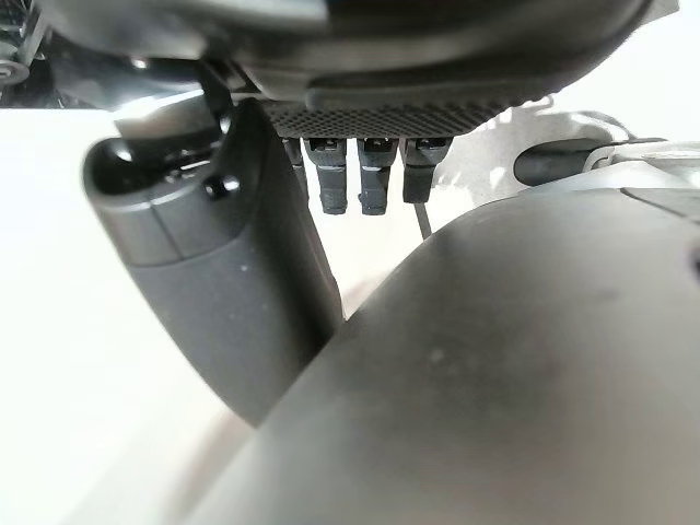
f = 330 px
1. Depth estimate for the spot at x=300, y=120, please. Roughly is fine. Answer in a sentence.
The range from the camera to the spot at x=300, y=120 is 7 centimeters.
2. How far from the camera would you say the spot at x=419, y=264 is? Roughly is fine. Answer in a sentence.
Relative to the camera, the spot at x=419, y=264 sits at a depth of 10 centimeters.
3. What's the depth of the spot at x=478, y=340 in this frame? Roughly is fine. Answer in a sentence.
The estimated depth of the spot at x=478, y=340 from the camera is 6 centimeters.
4. Tell me how far into the scene the spot at x=254, y=479 sits, measured from the camera. Roughly is fine. Answer in a sentence.
The camera sees the spot at x=254, y=479 at a depth of 6 centimeters.
5. What's the camera depth reading for the spot at x=346, y=366? Roughly is fine. Answer in a sentence.
The camera is separated from the spot at x=346, y=366 by 7 centimeters.
6. Which is nearer to us in this shot, the spot at x=375, y=398 or the spot at x=436, y=235? Answer in a sentence.
Checking the spot at x=375, y=398 against the spot at x=436, y=235, the one with less depth is the spot at x=375, y=398.
